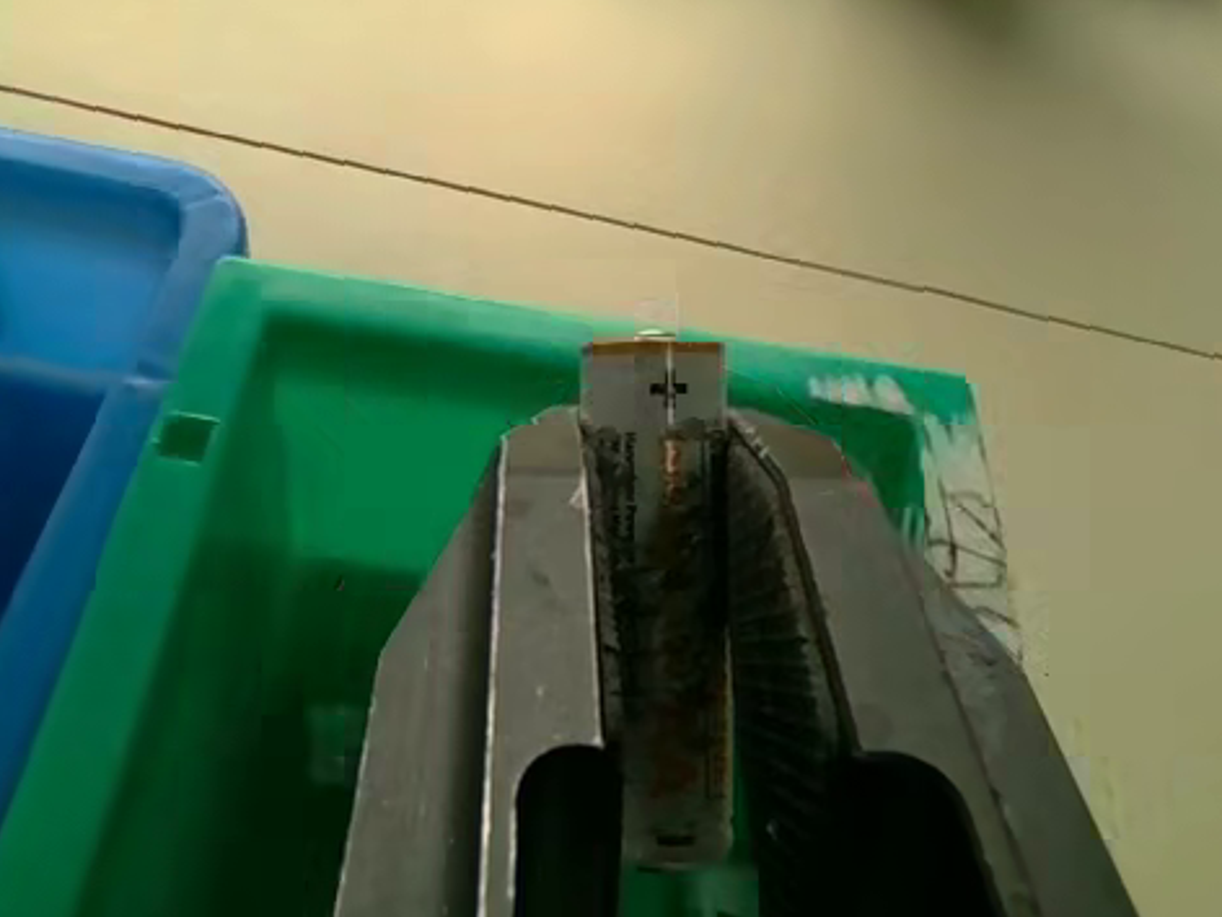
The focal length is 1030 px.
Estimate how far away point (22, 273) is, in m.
0.195
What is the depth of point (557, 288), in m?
0.259
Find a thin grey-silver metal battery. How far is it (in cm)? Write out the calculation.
Location: (651, 389)
Opposite edges: (652, 337), (661, 866)
Apparent size = √((661 − 652)² + (866 − 337)²) = 529 px
Actual size ≈ 4.9 cm
Distance = focal length × actual size ÷ apparent size = 1030 × 4.9 ÷ 529 = 9.5 cm
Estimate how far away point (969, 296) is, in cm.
27.7
